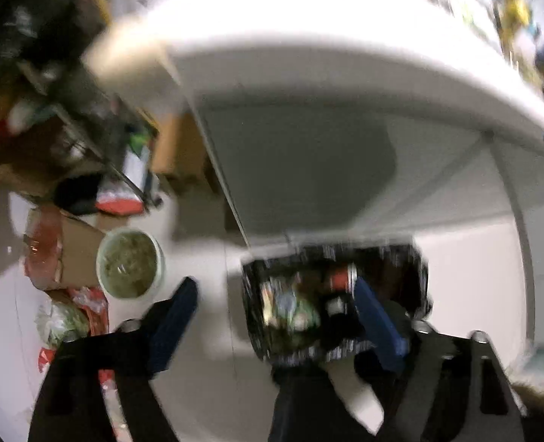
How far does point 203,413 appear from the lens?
63.5 cm

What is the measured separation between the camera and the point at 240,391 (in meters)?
0.68

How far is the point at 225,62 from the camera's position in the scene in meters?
0.12

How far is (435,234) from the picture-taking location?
863 mm

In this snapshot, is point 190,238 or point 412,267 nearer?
point 412,267

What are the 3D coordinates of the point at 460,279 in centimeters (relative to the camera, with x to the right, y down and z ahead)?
(87.8, 27.6, 79.4)

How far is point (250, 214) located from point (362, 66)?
398mm

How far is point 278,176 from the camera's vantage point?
339mm

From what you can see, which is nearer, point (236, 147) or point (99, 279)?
point (236, 147)

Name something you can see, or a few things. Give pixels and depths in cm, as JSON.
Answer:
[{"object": "white table", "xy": [313, 57], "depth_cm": 12.0}, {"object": "round pale bucket", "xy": [129, 263], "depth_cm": 77.0}, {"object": "black bin", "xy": [332, 303], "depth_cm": 69.2}]

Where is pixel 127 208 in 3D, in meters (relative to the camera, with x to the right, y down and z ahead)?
(-0.583, -0.049, 0.812)

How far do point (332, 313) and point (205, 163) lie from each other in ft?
2.11

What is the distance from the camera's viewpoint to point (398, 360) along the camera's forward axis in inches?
2.45

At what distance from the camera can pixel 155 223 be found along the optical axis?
872 millimetres

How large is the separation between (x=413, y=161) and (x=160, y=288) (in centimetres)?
87.8

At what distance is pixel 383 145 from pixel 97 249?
1.01m

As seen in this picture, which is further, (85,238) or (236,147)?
(85,238)

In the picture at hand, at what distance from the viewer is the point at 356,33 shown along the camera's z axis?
117 mm
